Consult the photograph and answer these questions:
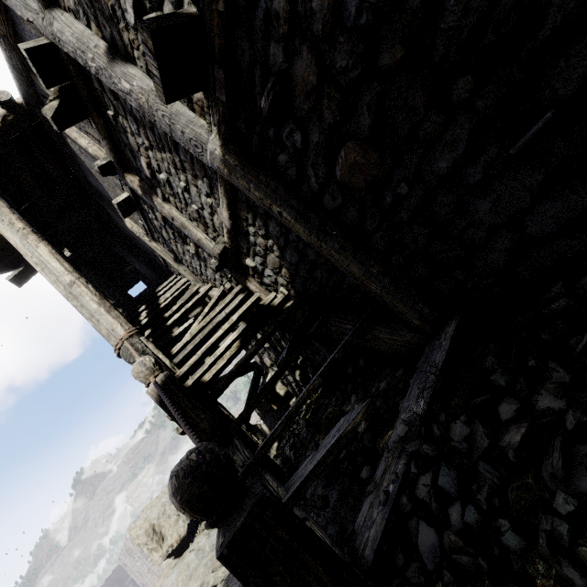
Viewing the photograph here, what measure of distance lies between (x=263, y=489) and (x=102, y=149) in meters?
6.67

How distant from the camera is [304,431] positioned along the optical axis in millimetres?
5164

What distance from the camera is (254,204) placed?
332 centimetres

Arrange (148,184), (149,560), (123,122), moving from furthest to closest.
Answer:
(149,560) → (148,184) → (123,122)

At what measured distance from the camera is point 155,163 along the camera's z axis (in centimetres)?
456

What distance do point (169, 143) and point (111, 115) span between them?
1523 mm

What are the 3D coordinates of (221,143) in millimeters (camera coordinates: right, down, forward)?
(-690, -1437, 2812)

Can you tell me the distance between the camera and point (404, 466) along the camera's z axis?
1841 mm

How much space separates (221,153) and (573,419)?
306 cm

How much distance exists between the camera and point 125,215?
6461 mm

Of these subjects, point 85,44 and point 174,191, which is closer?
point 85,44

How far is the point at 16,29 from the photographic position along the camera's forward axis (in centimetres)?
450

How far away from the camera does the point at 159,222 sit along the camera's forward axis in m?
6.45

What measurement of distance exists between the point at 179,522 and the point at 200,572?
489 centimetres

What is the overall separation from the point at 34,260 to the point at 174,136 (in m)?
3.60

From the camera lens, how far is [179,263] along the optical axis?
7.67 m

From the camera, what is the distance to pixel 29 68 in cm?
523

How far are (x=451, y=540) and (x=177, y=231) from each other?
6.20 metres

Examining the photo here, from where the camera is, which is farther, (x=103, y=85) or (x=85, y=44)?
(x=103, y=85)

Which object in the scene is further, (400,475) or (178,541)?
(178,541)

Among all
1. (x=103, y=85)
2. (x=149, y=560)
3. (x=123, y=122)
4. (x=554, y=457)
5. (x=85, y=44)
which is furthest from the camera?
(x=149, y=560)

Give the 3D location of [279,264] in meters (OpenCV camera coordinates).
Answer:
(-0.19, -0.40, 4.02)

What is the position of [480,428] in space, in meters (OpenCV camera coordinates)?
(0.94, 0.68, 1.47)
